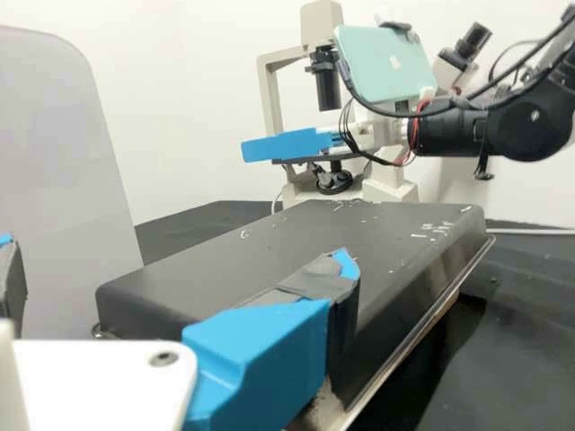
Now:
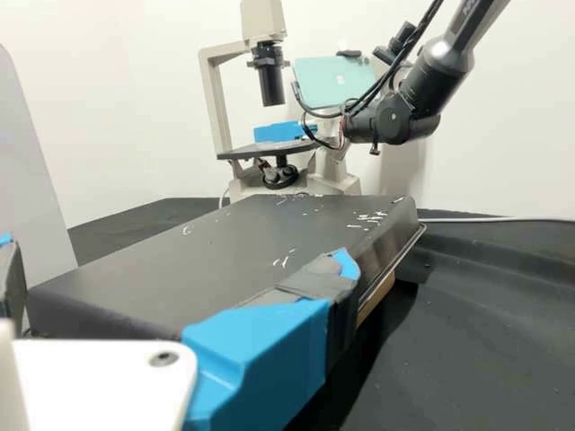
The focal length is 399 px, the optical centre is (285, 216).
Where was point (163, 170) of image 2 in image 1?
[218, 173]
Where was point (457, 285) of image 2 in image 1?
[530, 302]
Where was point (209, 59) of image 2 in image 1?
[267, 65]
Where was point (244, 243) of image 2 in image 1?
[303, 249]
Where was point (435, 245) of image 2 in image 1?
[504, 258]
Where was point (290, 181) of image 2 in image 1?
[344, 187]
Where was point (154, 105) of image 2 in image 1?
[212, 111]
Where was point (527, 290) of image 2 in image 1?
out of view
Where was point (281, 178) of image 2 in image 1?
[335, 183]
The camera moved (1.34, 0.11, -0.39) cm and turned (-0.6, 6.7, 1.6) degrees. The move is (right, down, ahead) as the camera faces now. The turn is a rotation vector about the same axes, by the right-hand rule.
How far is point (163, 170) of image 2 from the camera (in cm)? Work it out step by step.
Same point in image 1: (218, 173)
Lens distortion: small
Without the rotation = (218, 173) rotated by (0.6, -6.7, -1.6) degrees = (167, 170)
Disparity in x = 167 - 163 = 4 px, too small to triangulate
Depth by eye ~ 132.9 cm
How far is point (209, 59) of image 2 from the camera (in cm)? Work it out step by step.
Same point in image 1: (267, 65)
Lens distortion: small
Without the rotation = (267, 65) rotated by (0.6, -6.7, -1.6) degrees = (215, 59)
Disparity in x = 215 - 209 = 6 px, too small to triangulate
Depth by eye ~ 81.5 cm
